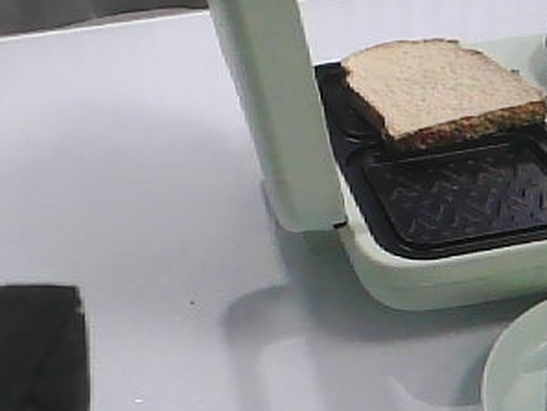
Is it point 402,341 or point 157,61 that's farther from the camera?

point 157,61

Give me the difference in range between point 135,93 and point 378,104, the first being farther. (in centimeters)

20.8 cm

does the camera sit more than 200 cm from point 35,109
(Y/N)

N

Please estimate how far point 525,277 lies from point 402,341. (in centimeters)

7.4 cm

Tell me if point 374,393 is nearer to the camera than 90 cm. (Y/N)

Y

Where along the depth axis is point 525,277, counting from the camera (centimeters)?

46.1 cm

